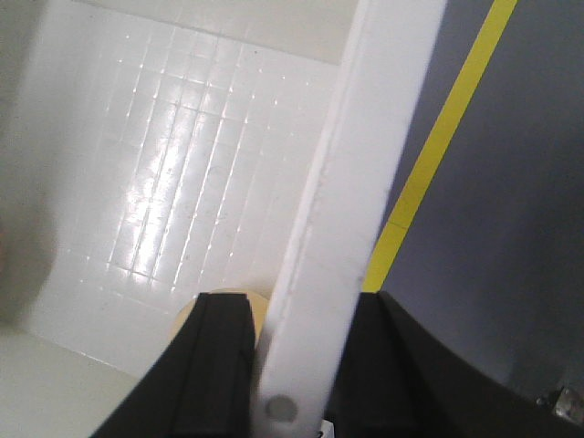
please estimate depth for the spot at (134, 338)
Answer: 33.2 centimeters
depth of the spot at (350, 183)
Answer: 8.4 centimeters
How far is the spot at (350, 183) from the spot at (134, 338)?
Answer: 29.7 centimeters
